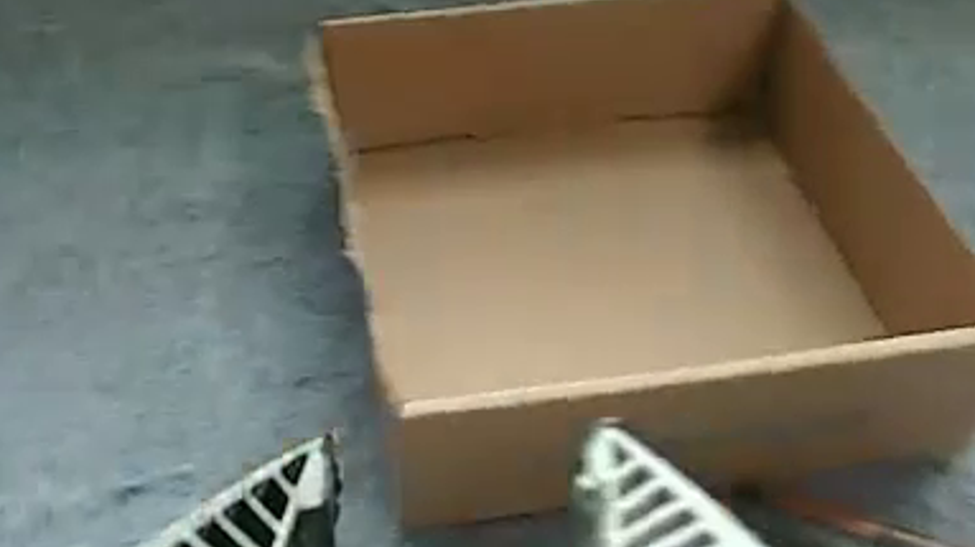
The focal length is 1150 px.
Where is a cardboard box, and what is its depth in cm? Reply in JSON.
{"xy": [627, 204], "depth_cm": 37.0}
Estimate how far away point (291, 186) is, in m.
0.382
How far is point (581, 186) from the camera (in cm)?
37.5
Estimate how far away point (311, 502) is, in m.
0.118
